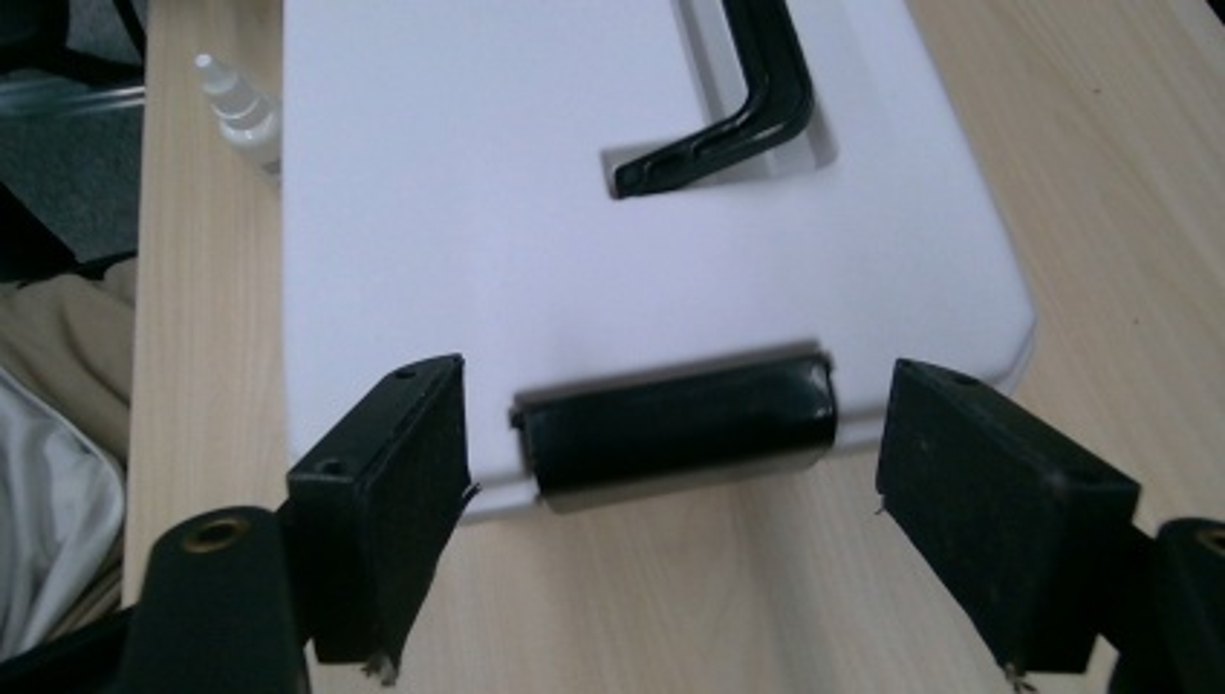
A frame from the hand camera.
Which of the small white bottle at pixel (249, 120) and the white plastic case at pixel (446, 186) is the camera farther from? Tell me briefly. I think the small white bottle.
